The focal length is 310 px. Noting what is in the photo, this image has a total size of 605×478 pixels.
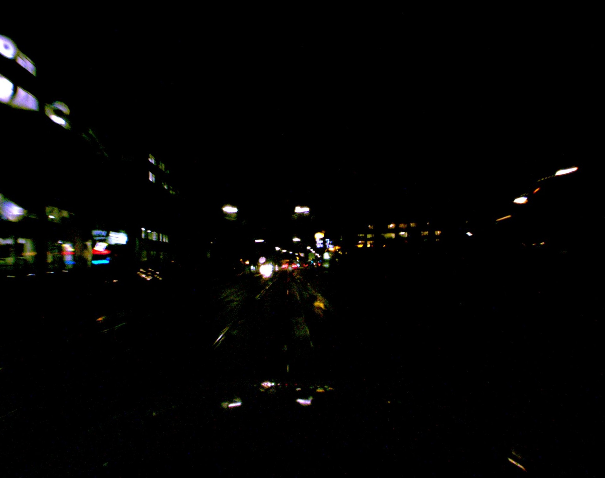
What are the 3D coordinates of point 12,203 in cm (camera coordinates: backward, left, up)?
(-2336, 2285, 275)

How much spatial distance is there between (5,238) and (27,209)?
10.8ft

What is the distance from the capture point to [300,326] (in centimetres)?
748

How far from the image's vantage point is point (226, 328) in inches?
293

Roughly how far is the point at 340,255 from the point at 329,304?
3061 cm

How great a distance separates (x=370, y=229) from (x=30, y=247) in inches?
1218

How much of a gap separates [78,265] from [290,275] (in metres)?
31.1

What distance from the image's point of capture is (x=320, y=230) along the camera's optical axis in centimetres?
6135

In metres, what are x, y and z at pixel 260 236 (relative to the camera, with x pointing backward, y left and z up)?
(-35.48, 4.71, 0.21)

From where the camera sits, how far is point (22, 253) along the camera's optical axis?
23715 mm

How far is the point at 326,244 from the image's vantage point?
2675 inches

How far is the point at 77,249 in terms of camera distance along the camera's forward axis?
98.9 feet

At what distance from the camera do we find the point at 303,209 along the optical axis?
36.0 meters

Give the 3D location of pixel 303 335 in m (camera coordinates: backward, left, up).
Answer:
(-6.84, -0.06, -2.16)

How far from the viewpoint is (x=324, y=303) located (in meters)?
12.2

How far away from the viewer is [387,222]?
30.3 m
